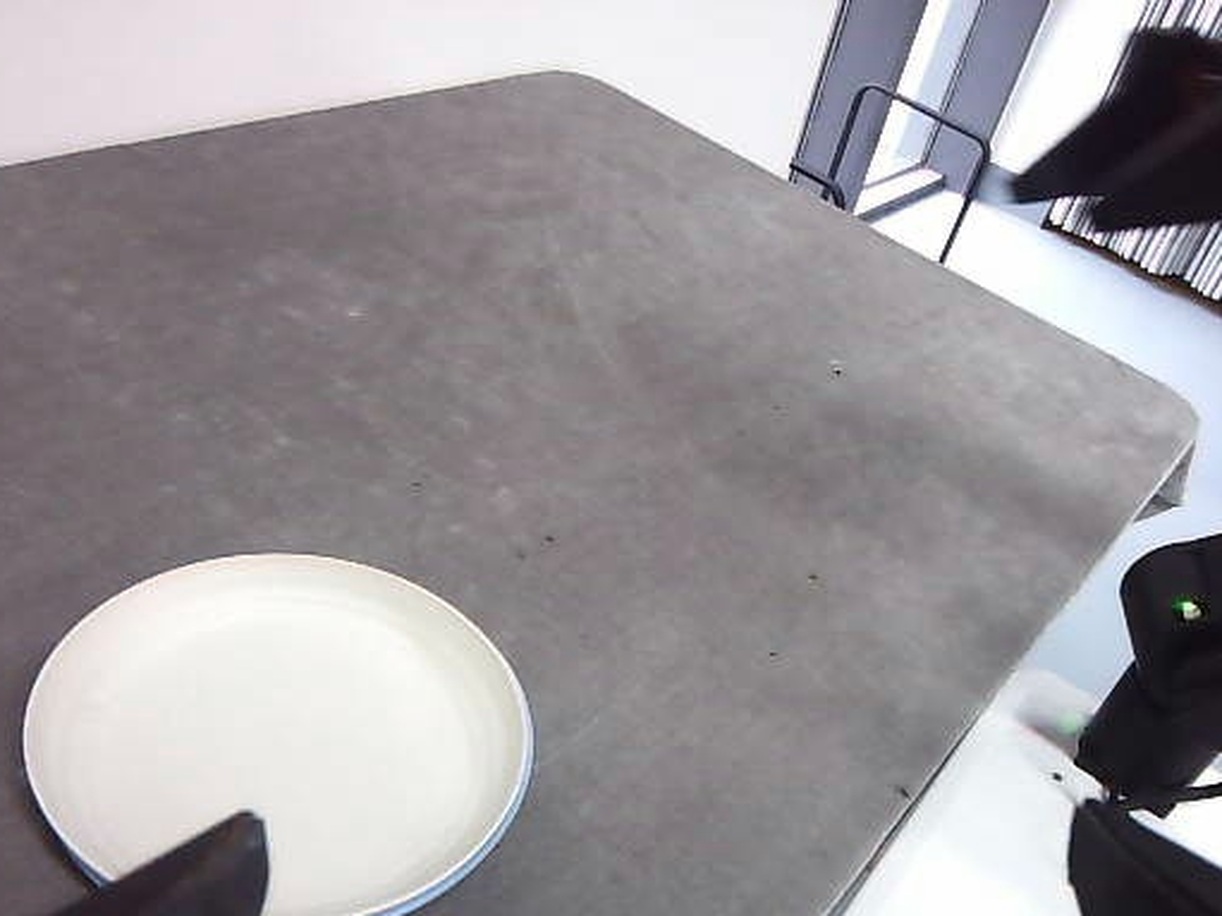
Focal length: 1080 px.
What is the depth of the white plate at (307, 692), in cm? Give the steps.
True size ≈ 20.7 cm
Edge pixels: (54, 653), (505, 827)
Size in the image = √((505 - 54)² + (827 - 653)²) = 483 px
Distance = focal length · true size / size in the image = 1080 · 20.7 / 483 = 46.3 cm
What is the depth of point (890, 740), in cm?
58.8
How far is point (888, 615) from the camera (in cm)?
66.6
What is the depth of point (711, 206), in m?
1.04
